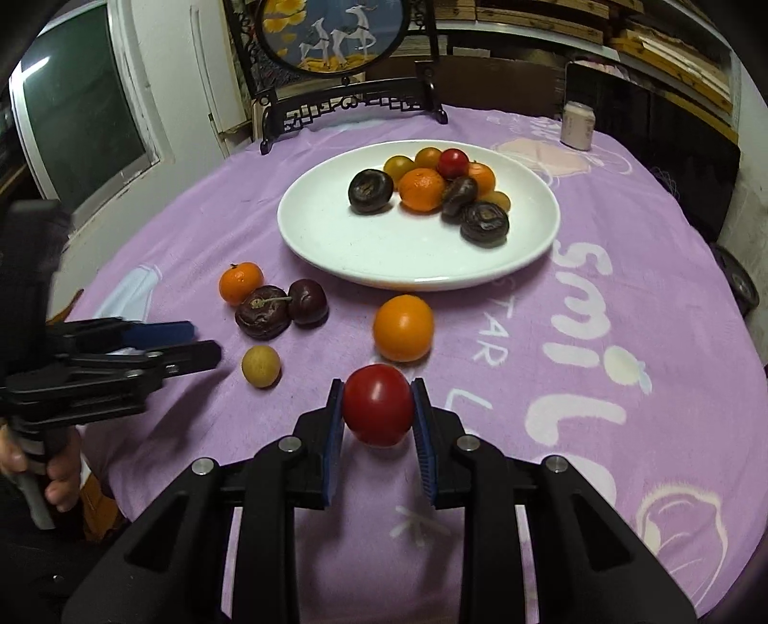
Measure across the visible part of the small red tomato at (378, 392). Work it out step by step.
True span ~ 3.2 cm
Opposite edges: (378, 363), (378, 447)
Apparent span = 447 - 363 = 84 px
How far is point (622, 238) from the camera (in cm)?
22.2
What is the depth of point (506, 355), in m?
0.169
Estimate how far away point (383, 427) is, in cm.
9.9
